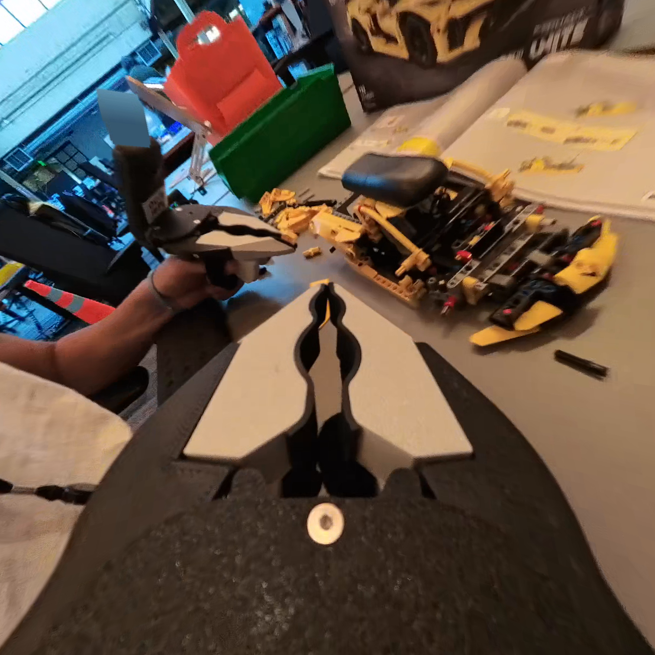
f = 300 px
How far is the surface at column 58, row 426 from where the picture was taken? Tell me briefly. The surface at column 58, row 426 sits about 12.9 in away.
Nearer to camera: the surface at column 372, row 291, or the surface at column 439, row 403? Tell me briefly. Pretty sure it's the surface at column 439, row 403.
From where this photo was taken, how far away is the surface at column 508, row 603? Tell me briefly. Around 1.7 in.
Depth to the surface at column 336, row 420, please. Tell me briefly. I'd say 8.8 in.
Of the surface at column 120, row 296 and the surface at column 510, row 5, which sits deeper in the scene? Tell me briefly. My answer is the surface at column 120, row 296.
